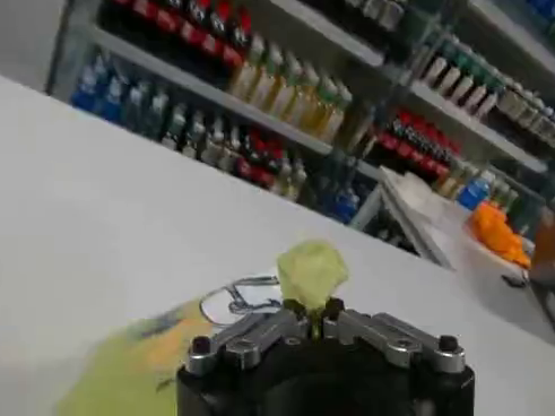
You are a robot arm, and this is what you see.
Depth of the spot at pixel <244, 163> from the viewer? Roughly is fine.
Roughly 55 in from the viewpoint.

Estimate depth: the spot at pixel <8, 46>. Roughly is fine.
Around 65 in.

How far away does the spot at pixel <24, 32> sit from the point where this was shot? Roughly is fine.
Approximately 64 in.

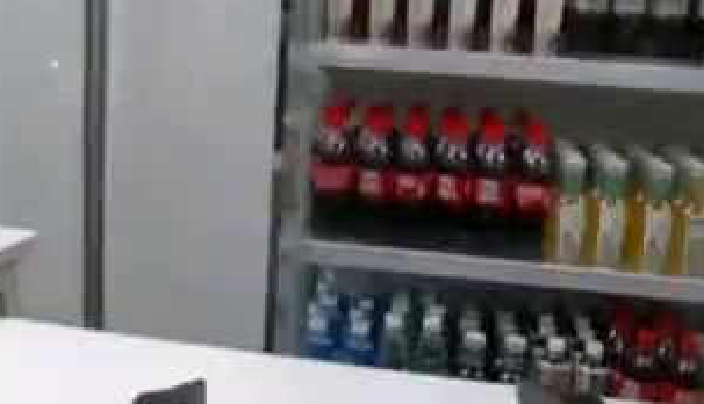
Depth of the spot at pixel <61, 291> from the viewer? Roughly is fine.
Roughly 84 in from the viewpoint.

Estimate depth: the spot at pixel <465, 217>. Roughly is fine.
Around 56 in.

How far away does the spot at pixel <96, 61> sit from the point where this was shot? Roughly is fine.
Approximately 80 in.

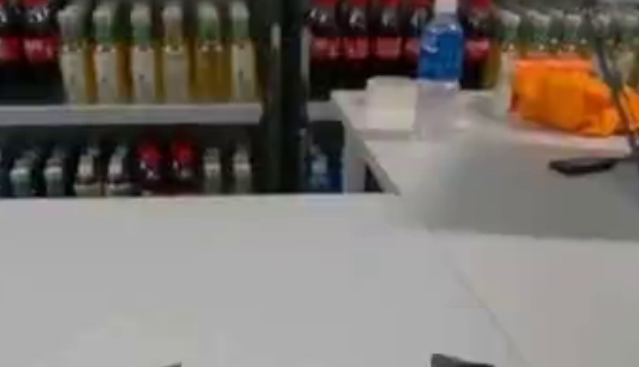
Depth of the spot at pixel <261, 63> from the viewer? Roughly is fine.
Roughly 55 in from the viewpoint.

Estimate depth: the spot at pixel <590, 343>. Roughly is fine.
Around 19 in.

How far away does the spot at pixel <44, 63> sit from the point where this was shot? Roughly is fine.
Approximately 53 in.

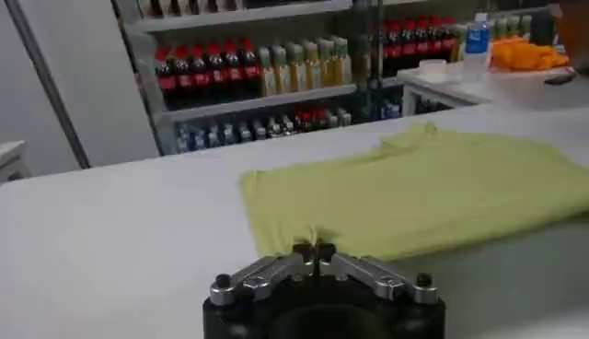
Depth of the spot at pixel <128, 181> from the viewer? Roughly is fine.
Roughly 23 in from the viewpoint.

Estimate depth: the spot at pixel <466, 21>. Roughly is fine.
Around 61 in.

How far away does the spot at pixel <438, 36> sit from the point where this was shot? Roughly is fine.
Approximately 58 in.

